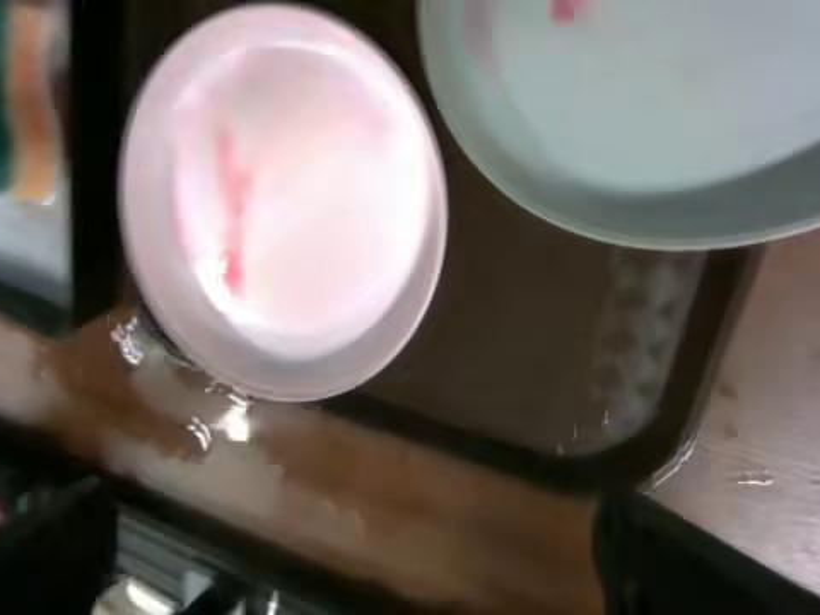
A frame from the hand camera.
Operator: For the tray at column 547, row 381, what's the left/right correction for the gripper, in centimeters? A rough figure will do.
Robot: right: 9
Operator: If the hand keeps moving straight where it points, how far until the fingertips are level with the tray at column 547, row 381, in centimeters? A rough figure will do.
Robot: 14
